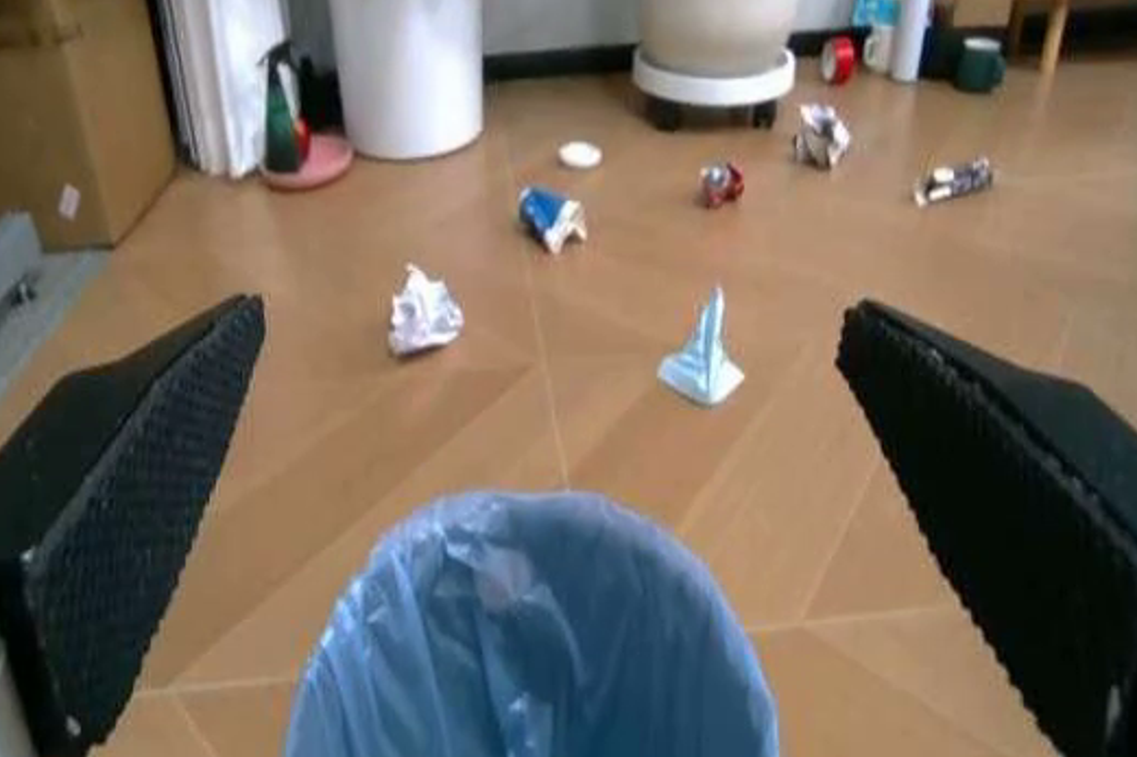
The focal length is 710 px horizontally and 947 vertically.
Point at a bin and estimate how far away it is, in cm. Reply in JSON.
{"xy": [533, 657], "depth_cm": 46.3}
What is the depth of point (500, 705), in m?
0.473
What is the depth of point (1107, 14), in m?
2.152
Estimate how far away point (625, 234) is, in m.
1.313
